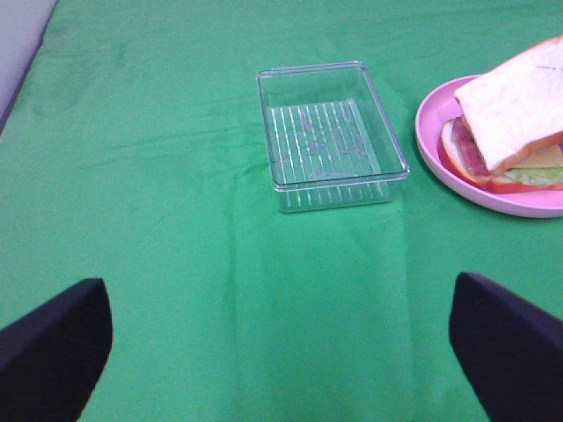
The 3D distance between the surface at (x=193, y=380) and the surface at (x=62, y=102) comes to 41 cm.
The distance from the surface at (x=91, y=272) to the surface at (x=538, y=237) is 43 cm.
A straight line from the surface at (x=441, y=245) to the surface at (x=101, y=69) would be 51 cm long.
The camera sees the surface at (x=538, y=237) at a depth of 42 cm.
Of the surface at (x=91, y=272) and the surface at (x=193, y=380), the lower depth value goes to the surface at (x=193, y=380).
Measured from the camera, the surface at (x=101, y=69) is 62 cm away.
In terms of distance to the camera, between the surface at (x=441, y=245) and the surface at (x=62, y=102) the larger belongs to the surface at (x=62, y=102).
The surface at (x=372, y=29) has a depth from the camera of 67 cm.
